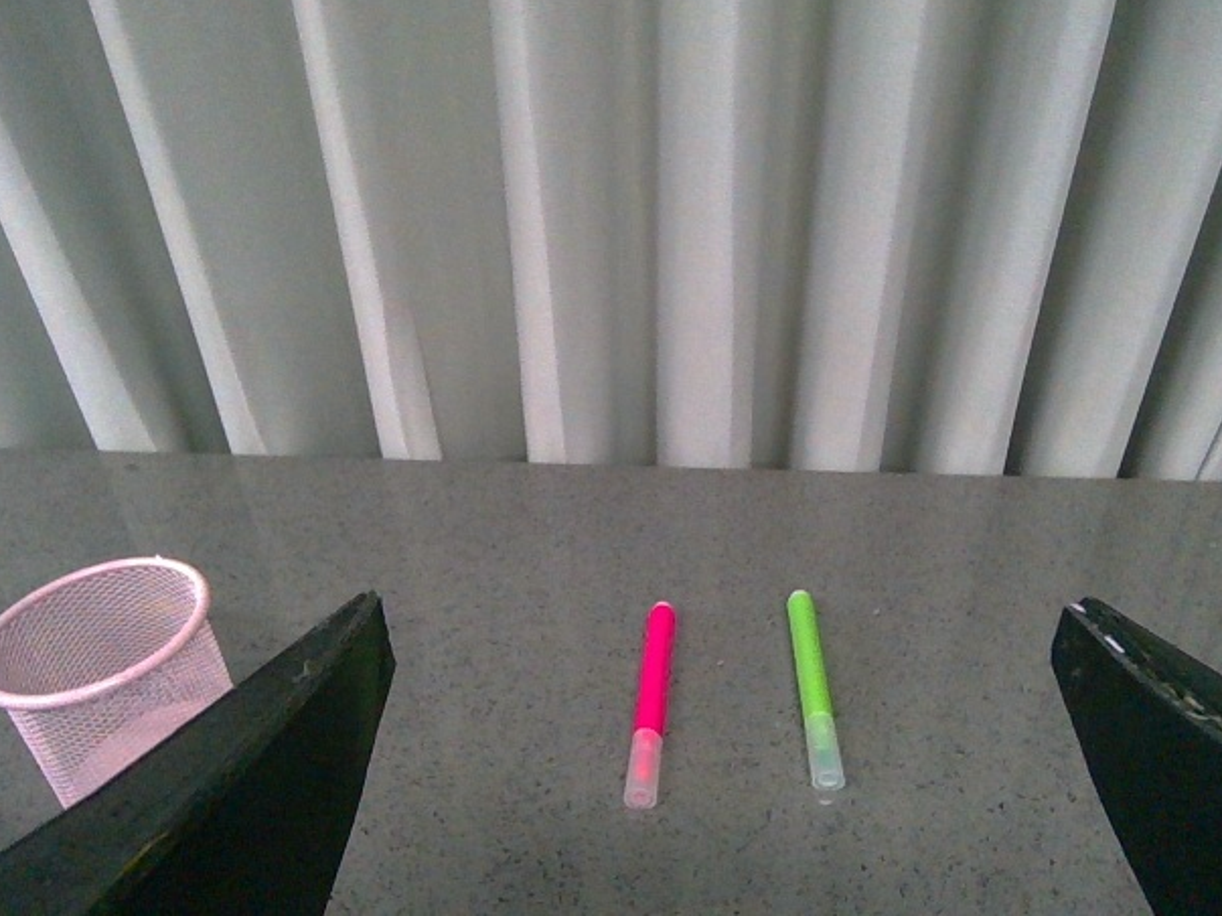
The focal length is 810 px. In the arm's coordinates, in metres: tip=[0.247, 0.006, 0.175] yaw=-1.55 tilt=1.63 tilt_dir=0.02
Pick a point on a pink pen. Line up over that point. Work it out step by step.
Pink pen: at (649, 700)
Where the gripper would land: below the picture
Offset right in the picture ≈ -0.012 m
Offset up in the picture ≈ 0.235 m
Picture right, in the arm's axes = (cos(yaw), sin(yaw)) = (cos(-1.55), sin(-1.55)) = (0.021, -1.000)
Picture up, in the arm's axes = (-sin(yaw), cos(yaw)) = (1.000, 0.021)
Move = offset right × picture right + offset up × picture up = -0.012 × (0.021, -1.000) + 0.235 × (1.000, 0.021) = (0.235, 0.017) m
Target = tip + move = (0.247, 0.006) + (0.235, 0.017) = (0.482, 0.023) m
Length of the move = √(0.235² + 0.017²) = 0.236 m
Lined up already (within 0.02 m)? 0.236 ≥ 0.02, so no
